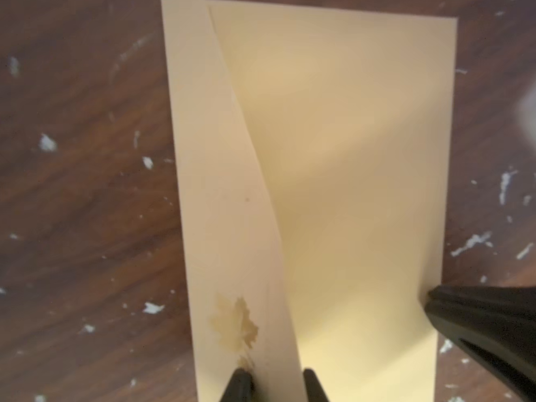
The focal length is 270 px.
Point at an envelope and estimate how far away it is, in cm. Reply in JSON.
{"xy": [312, 94], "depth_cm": 10.0}
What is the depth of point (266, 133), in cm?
9.9
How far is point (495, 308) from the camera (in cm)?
8.6
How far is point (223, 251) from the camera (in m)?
0.10
